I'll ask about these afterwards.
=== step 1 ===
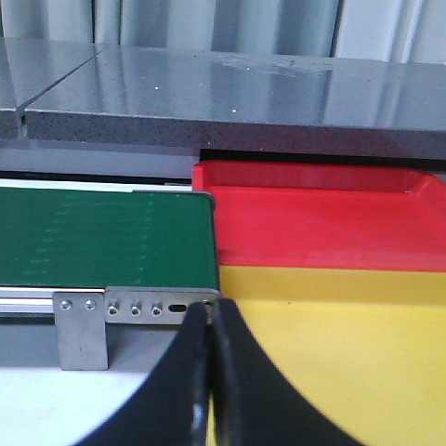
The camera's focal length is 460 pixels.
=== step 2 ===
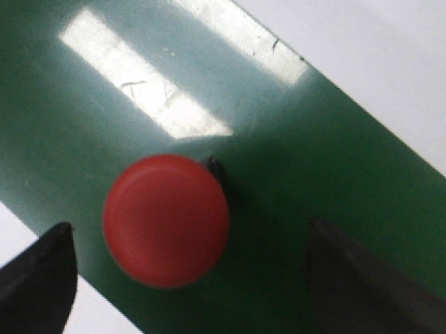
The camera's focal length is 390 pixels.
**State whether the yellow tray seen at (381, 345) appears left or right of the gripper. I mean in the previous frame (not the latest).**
right

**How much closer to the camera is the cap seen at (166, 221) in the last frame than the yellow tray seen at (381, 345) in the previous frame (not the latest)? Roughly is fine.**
258 mm

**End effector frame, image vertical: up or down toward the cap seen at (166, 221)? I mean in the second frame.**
up

